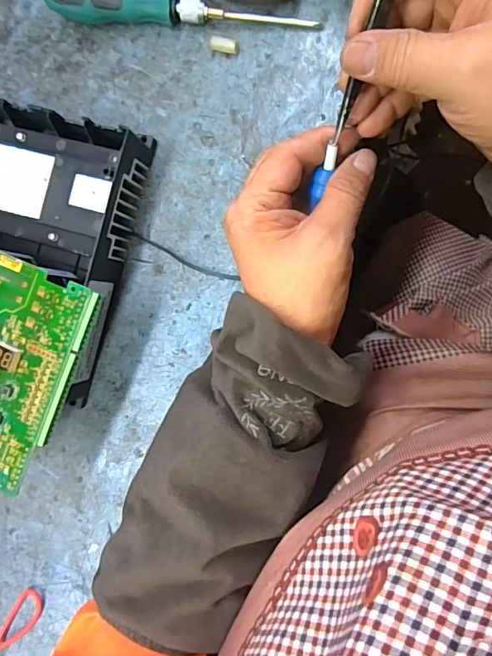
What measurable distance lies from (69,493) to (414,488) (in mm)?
274

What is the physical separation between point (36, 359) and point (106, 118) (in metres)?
0.197

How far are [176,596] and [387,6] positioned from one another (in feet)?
1.076

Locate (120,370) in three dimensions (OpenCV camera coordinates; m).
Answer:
(-0.095, 0.031, 0.373)

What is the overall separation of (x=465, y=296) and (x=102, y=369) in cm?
41.1

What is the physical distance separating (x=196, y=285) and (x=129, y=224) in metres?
0.072

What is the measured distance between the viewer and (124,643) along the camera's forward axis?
291mm

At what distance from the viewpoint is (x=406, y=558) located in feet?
0.596

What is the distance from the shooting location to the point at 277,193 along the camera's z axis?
26.1 centimetres

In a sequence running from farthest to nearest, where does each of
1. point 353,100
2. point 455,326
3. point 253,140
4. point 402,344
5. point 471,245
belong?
point 471,245 > point 455,326 > point 402,344 > point 253,140 > point 353,100

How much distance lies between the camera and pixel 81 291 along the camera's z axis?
0.304 meters

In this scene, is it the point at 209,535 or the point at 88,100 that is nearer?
the point at 209,535

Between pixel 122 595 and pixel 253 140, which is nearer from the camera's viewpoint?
pixel 122 595

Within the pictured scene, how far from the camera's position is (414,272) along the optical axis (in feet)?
1.918

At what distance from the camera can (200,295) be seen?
0.357 m

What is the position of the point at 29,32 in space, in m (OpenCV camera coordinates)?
(-0.178, -0.243, 0.386)

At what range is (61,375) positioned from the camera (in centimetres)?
30.9

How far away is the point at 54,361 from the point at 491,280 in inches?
19.72

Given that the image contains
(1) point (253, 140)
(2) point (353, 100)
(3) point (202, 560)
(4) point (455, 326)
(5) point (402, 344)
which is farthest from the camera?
(4) point (455, 326)

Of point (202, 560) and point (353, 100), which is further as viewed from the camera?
point (202, 560)

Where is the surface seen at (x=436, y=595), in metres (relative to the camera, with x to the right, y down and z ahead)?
(0.066, 0.092, 0.169)

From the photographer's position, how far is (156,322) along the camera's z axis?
36.6 cm

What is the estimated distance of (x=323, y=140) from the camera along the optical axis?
26.7cm
